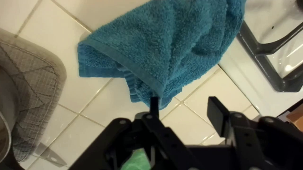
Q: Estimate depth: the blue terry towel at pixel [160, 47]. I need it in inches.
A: 6.3 in
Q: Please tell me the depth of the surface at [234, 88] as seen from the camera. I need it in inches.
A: 11.3 in
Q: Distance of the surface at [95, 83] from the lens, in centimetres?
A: 23.4 cm
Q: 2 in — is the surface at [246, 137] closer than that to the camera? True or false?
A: False
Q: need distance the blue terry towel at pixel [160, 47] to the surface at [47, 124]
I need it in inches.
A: 7.6 in
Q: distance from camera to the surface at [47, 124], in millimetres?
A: 239 mm
